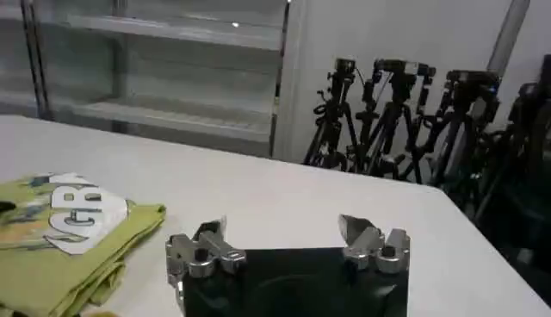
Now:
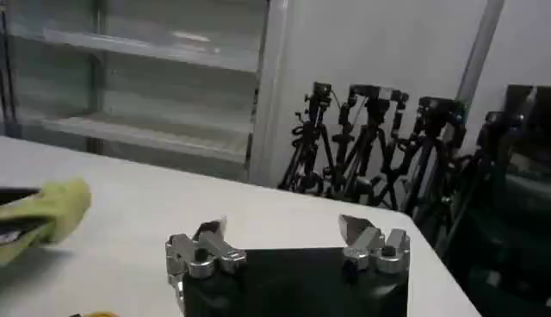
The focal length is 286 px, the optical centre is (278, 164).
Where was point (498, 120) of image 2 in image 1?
[535, 92]
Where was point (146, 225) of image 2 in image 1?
[185, 201]
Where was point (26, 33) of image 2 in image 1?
[52, 19]
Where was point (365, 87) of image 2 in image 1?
[390, 62]
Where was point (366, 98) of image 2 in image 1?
[391, 74]
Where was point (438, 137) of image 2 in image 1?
[468, 112]
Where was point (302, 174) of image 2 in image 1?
[325, 153]
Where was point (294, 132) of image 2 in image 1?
[316, 111]
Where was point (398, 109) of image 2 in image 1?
[424, 85]
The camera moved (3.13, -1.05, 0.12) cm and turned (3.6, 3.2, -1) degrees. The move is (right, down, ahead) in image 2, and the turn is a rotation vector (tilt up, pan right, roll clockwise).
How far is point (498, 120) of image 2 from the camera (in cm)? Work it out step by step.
In image 1: (535, 92)
Lens distortion: small
With the camera's turn undone = (535, 92) rotated by (-3.6, -3.2, 1) degrees = (505, 118)
Disparity in x = 505 − 498 = 7 px, too small to triangulate
Estimated depth ≈ 120.1 cm
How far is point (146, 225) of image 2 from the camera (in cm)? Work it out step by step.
In image 1: (185, 201)
Lens distortion: small
With the camera's turn undone = (185, 201) rotated by (-3.6, -3.2, 1) degrees = (165, 219)
Disparity in x = 165 − 146 = 19 px
Pixels from centre = 165 − 278 = -113 px
Depth = (focal length × move right − pixels from centre × move ahead) ÷ disparity = (286 × 3.13 − (-113) × 0.12) ÷ 19 = (895.18 − (-13.56)) ÷ 19 = 908.74 ÷ 19 = 47.8 cm
